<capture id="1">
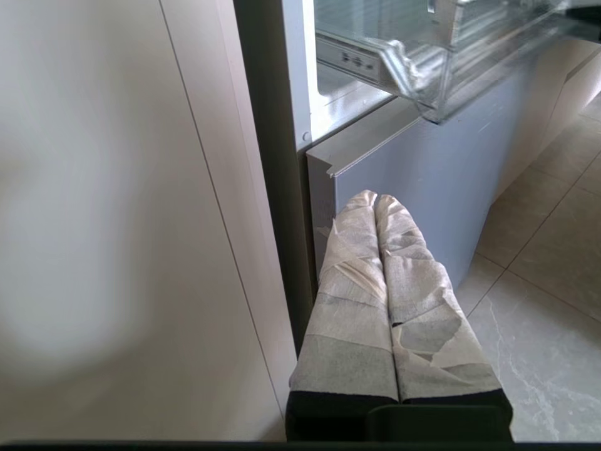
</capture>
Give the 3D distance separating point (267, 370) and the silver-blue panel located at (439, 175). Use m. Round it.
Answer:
About 0.46 m.
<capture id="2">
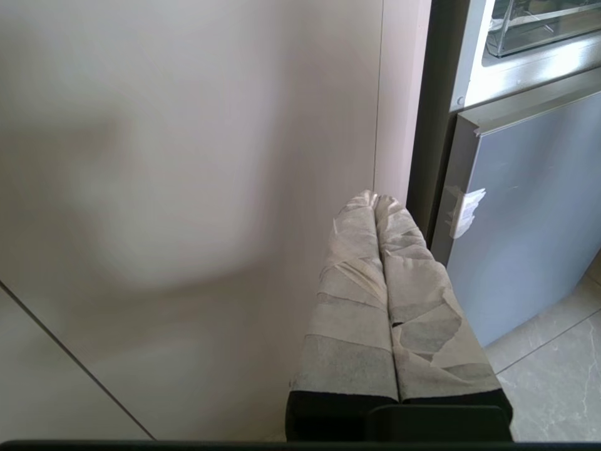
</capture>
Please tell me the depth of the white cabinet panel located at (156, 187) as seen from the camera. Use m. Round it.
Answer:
It's roughly 0.45 m from the lens.
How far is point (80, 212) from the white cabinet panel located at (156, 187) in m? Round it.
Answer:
I get 0.08 m.
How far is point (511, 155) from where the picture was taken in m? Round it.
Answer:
Looks like 0.57 m.
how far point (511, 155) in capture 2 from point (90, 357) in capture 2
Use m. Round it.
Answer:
Just about 0.64 m.
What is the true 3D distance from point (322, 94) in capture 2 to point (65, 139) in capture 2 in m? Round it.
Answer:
Around 0.26 m, point to point.
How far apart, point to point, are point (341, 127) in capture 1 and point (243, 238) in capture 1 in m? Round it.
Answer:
Looks like 0.19 m.
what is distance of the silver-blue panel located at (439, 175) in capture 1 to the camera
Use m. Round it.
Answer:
Approximately 0.68 m.
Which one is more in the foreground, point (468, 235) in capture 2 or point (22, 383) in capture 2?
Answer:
The closer one is point (22, 383) in capture 2.
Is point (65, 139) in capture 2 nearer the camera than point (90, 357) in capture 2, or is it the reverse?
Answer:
Point (65, 139) in capture 2 is nearer.
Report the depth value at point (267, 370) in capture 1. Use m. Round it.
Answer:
Close to 0.76 m.
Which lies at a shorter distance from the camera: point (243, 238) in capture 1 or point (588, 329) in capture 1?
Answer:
That's point (243, 238) in capture 1.
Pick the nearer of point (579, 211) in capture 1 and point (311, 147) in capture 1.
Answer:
Should be point (311, 147) in capture 1.
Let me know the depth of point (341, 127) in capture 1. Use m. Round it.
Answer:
Roughly 0.53 m.
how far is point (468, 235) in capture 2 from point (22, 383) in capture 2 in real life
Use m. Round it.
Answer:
Approximately 0.65 m.
